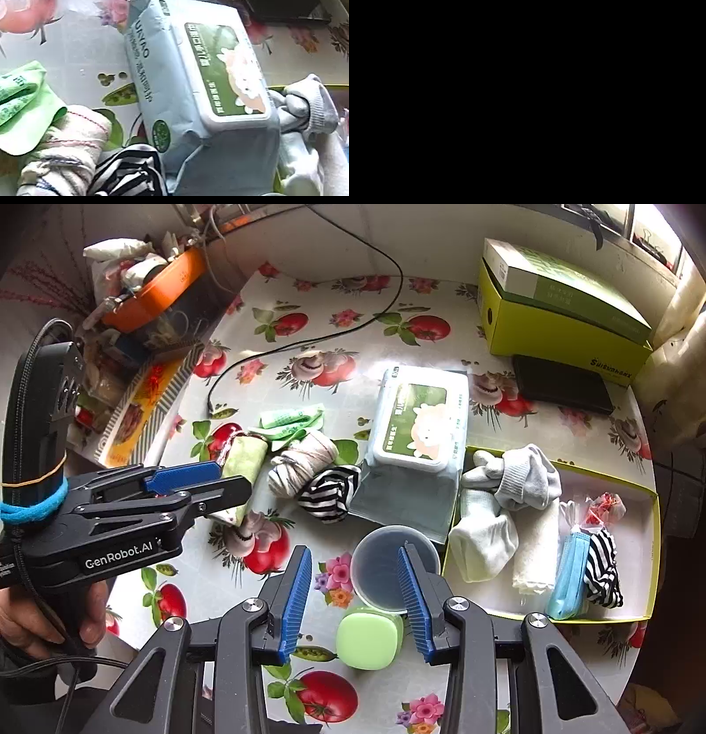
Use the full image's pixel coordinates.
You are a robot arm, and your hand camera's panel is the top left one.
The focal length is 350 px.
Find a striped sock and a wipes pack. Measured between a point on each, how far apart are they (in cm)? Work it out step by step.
Striped sock: pixel (124, 187), depth ≈ 23.4 cm
Wipes pack: pixel (203, 94), depth ≈ 23.3 cm
Gap across the image ≈ 8.3 cm
Depth gap = 23.4 - 23.3 = 0.1 cm
Distance = sqrt(gap across the image^2 + depth gap^2) = sqrt(8.3^2 + 0.1^2) = 8.3 cm
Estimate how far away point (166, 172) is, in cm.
25.7
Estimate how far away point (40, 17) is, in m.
0.297
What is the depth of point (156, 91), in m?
0.258
